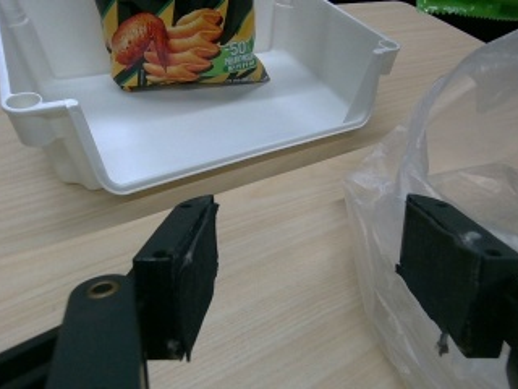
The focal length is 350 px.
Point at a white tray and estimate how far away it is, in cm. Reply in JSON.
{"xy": [125, 141], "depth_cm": 29.3}
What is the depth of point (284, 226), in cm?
25.4
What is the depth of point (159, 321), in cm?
7.2
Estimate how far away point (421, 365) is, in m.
0.18
